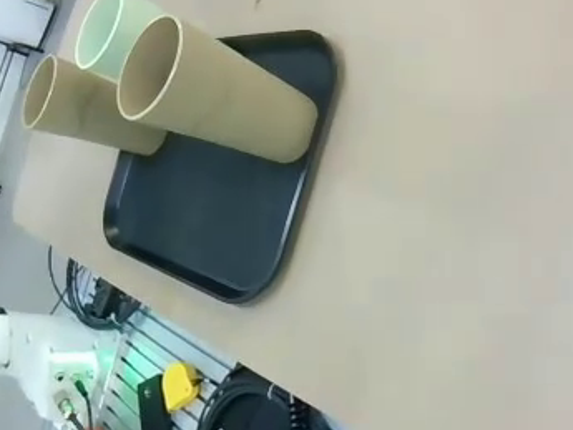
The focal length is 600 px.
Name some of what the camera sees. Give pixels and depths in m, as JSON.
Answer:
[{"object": "cups", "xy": [205, 87], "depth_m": 0.430}]

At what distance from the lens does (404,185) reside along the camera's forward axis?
449 millimetres

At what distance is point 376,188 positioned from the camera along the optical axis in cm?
46.7

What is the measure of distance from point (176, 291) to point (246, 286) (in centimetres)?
10.7

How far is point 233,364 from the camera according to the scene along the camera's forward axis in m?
0.739

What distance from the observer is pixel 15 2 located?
3.723 meters

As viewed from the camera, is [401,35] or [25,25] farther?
[25,25]

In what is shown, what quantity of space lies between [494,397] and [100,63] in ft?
1.394

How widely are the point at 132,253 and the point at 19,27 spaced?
378.7 cm

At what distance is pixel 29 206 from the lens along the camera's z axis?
0.985 meters

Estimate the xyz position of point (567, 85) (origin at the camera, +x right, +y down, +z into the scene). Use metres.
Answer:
(0.190, -0.092, 0.371)

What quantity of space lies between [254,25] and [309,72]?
0.397 feet

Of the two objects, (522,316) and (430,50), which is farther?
(430,50)

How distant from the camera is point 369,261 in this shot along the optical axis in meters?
0.455

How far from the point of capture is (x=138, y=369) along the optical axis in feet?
2.920

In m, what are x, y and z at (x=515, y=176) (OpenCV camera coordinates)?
(0.155, -0.029, 0.386)

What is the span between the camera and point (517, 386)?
348 mm

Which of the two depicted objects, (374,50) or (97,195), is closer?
(374,50)
